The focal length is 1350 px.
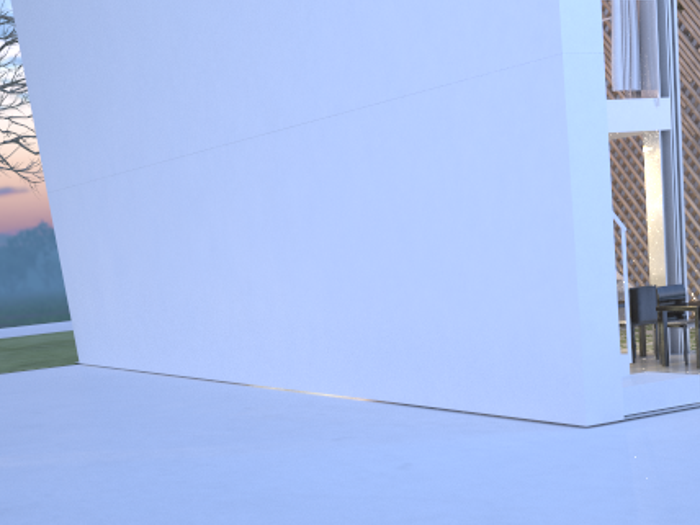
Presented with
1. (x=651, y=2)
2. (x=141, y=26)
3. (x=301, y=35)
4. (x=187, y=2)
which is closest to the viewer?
(x=301, y=35)

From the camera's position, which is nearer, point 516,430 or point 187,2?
point 516,430

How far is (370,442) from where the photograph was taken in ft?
18.9

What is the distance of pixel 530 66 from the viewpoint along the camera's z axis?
5708mm

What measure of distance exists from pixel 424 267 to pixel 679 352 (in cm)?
220

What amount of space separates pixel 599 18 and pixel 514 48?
1.24 feet

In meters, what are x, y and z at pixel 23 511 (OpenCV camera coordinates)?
(-1.17, 0.87, 4.93)

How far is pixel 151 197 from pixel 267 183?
2019 millimetres

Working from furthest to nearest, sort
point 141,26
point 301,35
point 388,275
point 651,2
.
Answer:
point 141,26, point 651,2, point 301,35, point 388,275

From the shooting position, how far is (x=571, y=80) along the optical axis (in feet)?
18.1

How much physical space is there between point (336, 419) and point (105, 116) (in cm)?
457

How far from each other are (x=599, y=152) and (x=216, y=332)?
419 cm

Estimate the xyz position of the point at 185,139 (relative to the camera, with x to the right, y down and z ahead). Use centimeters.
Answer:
(-99, -68, 924)

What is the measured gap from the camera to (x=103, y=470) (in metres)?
5.76

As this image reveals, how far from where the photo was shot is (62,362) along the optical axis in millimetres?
12869

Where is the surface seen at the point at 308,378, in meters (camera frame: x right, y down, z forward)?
(-0.25, 0.65, 8.00)

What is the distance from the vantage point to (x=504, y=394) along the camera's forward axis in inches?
239

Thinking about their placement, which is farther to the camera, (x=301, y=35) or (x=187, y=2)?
(x=187, y=2)

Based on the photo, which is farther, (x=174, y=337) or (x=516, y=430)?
(x=174, y=337)

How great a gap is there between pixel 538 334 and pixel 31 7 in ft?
23.4

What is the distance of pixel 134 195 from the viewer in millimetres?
10309

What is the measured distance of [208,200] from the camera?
29.6 feet

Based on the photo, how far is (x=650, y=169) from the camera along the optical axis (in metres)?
8.14
